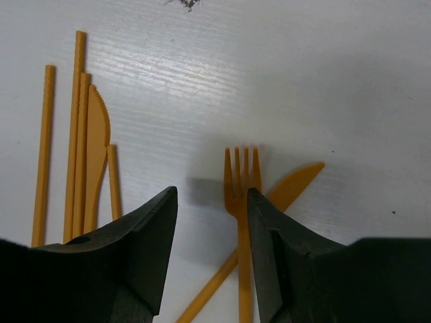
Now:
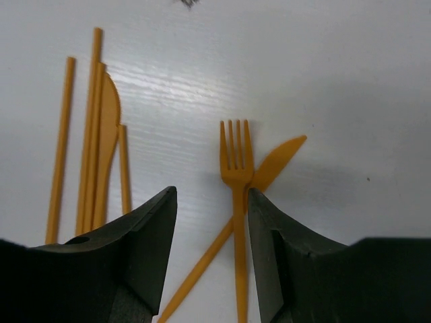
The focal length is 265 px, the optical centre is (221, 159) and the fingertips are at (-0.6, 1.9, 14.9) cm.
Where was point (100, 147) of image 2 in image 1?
[86, 169]
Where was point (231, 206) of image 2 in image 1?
[236, 237]
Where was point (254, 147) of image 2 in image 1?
[264, 173]
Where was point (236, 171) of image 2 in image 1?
[242, 200]
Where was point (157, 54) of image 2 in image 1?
[150, 61]
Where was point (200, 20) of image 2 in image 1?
[201, 23]
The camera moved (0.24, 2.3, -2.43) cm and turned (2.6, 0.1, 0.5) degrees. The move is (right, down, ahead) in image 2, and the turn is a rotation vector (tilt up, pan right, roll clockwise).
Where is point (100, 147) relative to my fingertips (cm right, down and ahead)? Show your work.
Same point in image 1: (86, 169)
Lens distortion: small
Corrected for the turn = (86, 169) rotated by (-2.6, -0.1, -0.5) degrees = (85, 182)
Shift in y = 182 - 147 = 35 px
Pixels from centre = 182 - 159 = 23 px
Depth = (focal length · move down - pixels from centre · move ahead) / shift = (265 · 2.3 - 23 · (-2.43)) / 35 = (609.5 - (-55.89)) / 35 = 665.39 / 35 = 19.0 cm
Right of the camera = (x - centre x) · depth / focal length = (100 - 221) · 19.0 / 265 = -8.7 cm
Down from the camera = (y - centre y) · depth / focal length = (147 - 159) · 19.0 / 265 = -0.9 cm
Offset = (right, down, depth) - fingertips = (-8.7, -0.9, 19.0) - (-0.6, 1.9, 14.9) = (-8.1, -2.8, 4.1) cm
Would closing now pinch that exact spot? no
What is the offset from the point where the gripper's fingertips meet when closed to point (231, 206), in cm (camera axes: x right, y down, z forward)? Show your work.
Same point in image 1: (236, 237)
Lens distortion: small
Corrected for the turn = (236, 237) rotated by (-2.6, -0.1, -0.5) degrees = (236, 250)
Shift in y = 250 - 206 = 44 px
Pixels from centre = 250 - 159 = 91 px
Depth = (focal length · move down - pixels from centre · move ahead) / shift = (265 · 2.3 - 91 · (-2.43)) / 44 = (609.5 - (-221.13)) / 44 = 830.63 / 44 = 18.9 cm
Right of the camera = (x - centre x) · depth / focal length = (231 - 221) · 18.9 / 265 = 0.7 cm
Down from the camera = (y - centre y) · depth / focal length = (206 - 159) · 18.9 / 265 = 3.4 cm
Offset = (right, down, depth) - fingertips = (0.7, 3.4, 18.9) - (-0.6, 1.9, 14.9) = (1.3, 1.5, 4.0) cm
Would closing now pinch that exact spot? no
